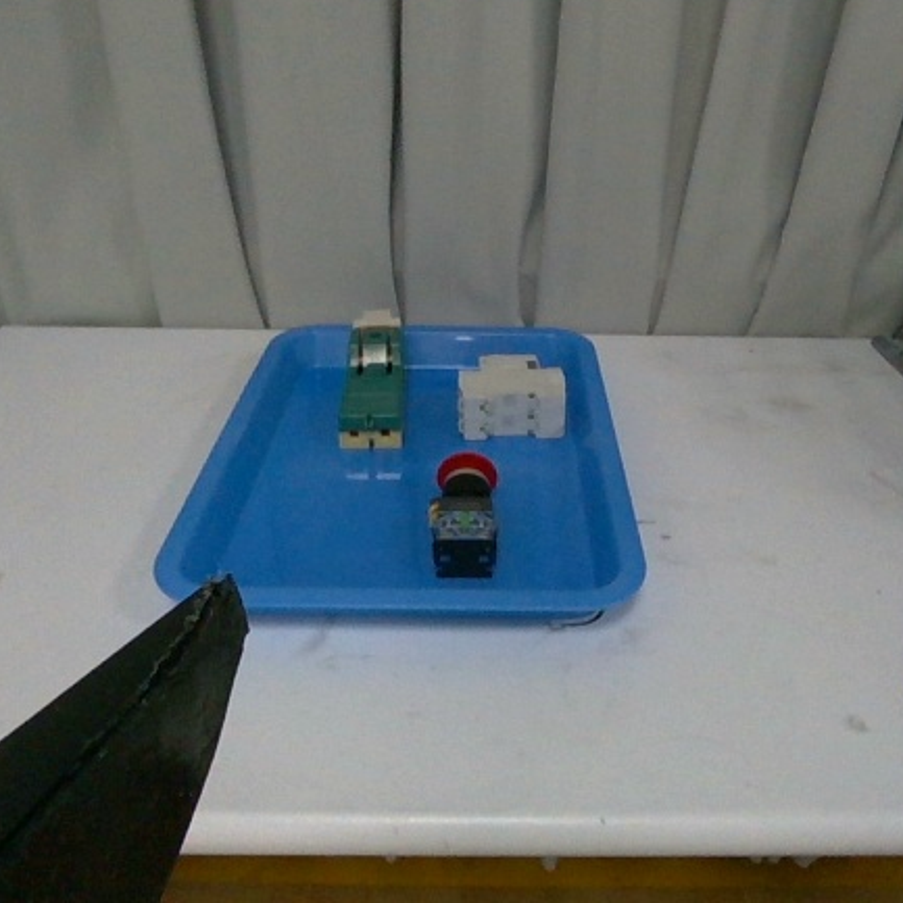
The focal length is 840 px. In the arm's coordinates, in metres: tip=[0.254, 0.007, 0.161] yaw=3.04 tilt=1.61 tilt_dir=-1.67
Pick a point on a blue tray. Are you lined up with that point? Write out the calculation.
Blue tray: pixel (313, 522)
Going straight down, the gripper lands: below the picture
Error right in the picture ≈ -0.116 m
Error up in the picture ≈ 0.357 m
Picture right, in the arm's axes = (cos(yaw), sin(yaw)) = (cos(3.04), sin(3.04)) = (-0.995, 0.101)
Picture up, in the arm's axes = (-sin(yaw), cos(yaw)) = (-0.101, -0.995)
Move = error right × picture right + error up × picture up = -0.116 × (-0.995, 0.101) + 0.357 × (-0.101, -0.995) = (0.079, -0.367) m
New position = tip + move = (0.254, 0.007) + (0.079, -0.367) = (0.333, -0.360) m
Length of the move = √(0.079² + (-0.367)²) = 0.375 m
Lined up (within 0.02 m)? 0.375 ≥ 0.02, so no
